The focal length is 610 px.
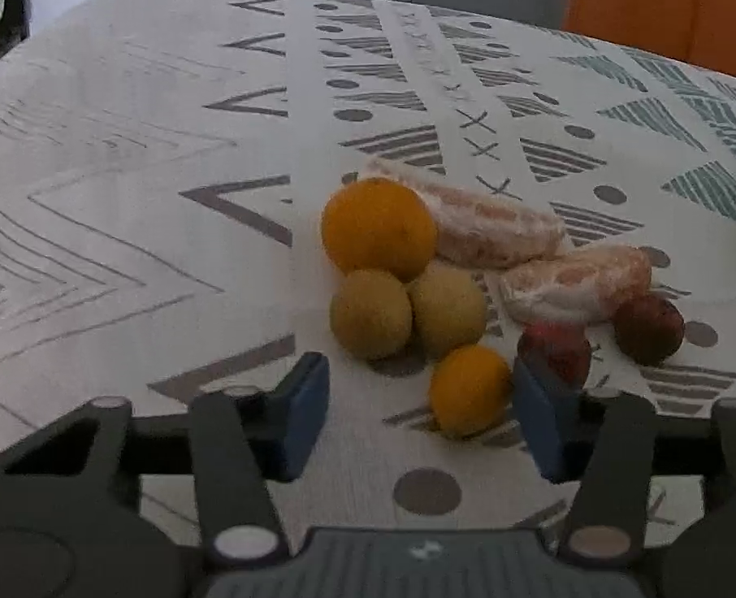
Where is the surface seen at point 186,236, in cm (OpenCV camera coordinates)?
(-6.5, -2.1, 20.7)

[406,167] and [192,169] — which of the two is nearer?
[192,169]

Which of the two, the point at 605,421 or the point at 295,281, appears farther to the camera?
the point at 295,281

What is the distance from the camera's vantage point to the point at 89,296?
0.18 metres

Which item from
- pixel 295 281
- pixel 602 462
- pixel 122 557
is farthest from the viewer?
pixel 295 281

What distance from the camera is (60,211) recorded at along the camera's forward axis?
205 millimetres

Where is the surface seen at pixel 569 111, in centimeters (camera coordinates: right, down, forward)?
(12.0, -11.1, 33.4)

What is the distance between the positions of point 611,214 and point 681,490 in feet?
0.48

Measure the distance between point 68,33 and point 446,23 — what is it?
0.917ft

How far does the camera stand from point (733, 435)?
8.1cm

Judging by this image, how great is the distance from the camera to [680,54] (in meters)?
0.71

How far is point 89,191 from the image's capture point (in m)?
0.21

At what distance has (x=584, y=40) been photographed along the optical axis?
47.2 cm

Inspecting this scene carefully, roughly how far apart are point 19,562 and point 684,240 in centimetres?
28.3

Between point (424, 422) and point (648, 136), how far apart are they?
25.8 centimetres

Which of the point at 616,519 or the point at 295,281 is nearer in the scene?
the point at 616,519

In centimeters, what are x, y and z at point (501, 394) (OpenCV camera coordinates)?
(3.6, 2.6, 16.1)

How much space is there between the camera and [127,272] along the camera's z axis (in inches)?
7.49

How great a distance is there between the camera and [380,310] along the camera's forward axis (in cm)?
17.6

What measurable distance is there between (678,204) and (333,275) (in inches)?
7.49

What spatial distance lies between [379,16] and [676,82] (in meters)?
0.25

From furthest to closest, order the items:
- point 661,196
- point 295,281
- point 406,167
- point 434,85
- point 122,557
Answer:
1. point 434,85
2. point 661,196
3. point 406,167
4. point 295,281
5. point 122,557

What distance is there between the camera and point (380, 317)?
0.575ft
